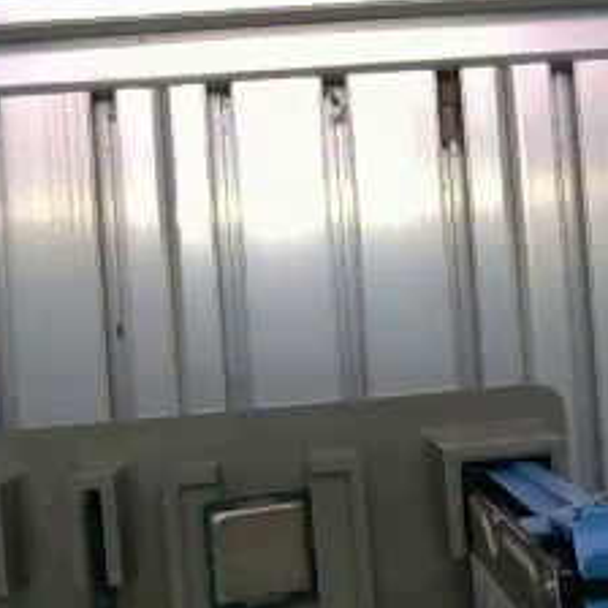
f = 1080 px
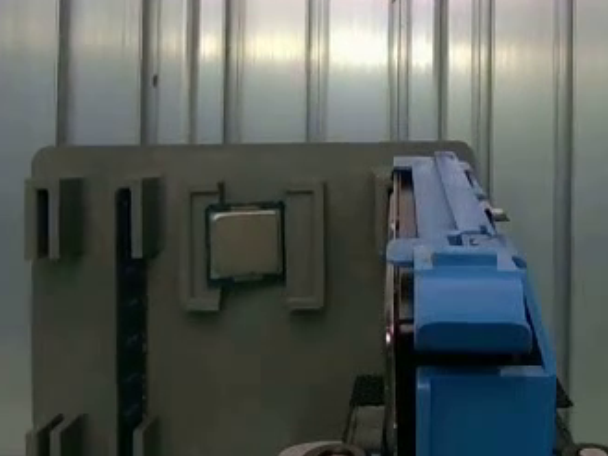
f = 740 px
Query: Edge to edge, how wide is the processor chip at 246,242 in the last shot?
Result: 3.2 cm
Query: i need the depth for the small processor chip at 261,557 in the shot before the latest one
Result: 35.2 cm
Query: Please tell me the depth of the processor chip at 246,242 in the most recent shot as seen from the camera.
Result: 33.4 cm
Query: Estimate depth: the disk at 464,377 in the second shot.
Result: 10.9 cm
